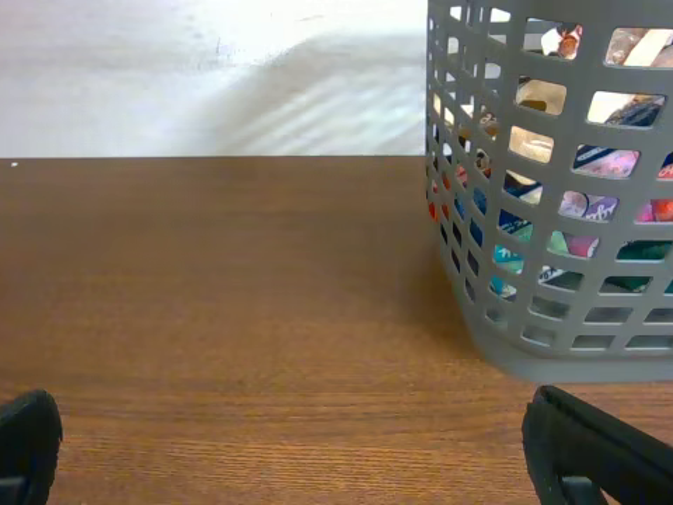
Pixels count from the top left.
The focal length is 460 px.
(1) Along the camera's viewing axis, how much farther is the spot at (65, 133) than the spot at (317, 291), in m? Roughly is fine.
Solution: about 0.22 metres
(2) Which of the spot at (669, 222) and the spot at (418, 348) is the camera farther from?
Solution: the spot at (418, 348)
(3) From this vantage point, how far off is the spot at (69, 371), in m? Roughly is fine.
Solution: about 0.31 metres
(4) For the spot at (269, 227) and the spot at (97, 281), whose distance to the camera is larger?
Solution: the spot at (269, 227)
